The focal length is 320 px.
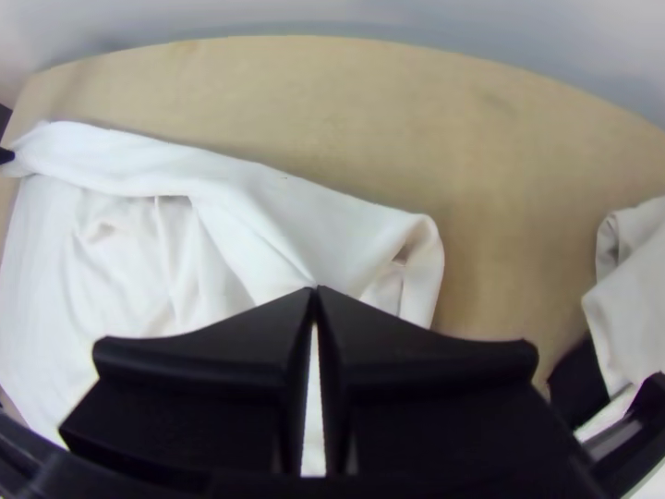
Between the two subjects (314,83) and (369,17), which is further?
(369,17)

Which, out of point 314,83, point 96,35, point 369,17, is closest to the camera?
point 314,83

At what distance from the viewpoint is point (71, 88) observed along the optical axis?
0.306 metres

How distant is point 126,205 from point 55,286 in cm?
15.4

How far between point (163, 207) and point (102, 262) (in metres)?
0.096

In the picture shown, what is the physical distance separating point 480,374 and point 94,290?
0.319 metres

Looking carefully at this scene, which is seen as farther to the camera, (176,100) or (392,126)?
(176,100)

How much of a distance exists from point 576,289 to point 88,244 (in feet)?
1.360

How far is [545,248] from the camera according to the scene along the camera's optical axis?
17.3 centimetres

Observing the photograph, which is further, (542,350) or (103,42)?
(103,42)

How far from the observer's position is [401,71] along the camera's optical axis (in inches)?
8.10

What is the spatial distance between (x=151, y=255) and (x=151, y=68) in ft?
0.689

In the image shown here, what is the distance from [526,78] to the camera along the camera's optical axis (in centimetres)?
18.5

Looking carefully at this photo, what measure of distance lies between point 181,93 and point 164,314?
199 millimetres

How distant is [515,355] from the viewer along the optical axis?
4.0 cm

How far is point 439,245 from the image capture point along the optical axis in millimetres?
171

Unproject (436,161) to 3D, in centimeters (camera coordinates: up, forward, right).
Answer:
(5.6, 19.4, 6.8)

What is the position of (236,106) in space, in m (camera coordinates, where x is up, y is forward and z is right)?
(0.114, 0.230, -0.077)

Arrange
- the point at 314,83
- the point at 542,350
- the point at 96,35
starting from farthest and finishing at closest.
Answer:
the point at 96,35
the point at 314,83
the point at 542,350

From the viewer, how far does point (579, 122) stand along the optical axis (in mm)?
173

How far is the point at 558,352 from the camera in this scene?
162 millimetres

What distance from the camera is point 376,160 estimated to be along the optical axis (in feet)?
0.662

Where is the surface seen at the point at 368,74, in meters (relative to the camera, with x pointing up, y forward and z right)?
(0.130, 0.210, 0.029)
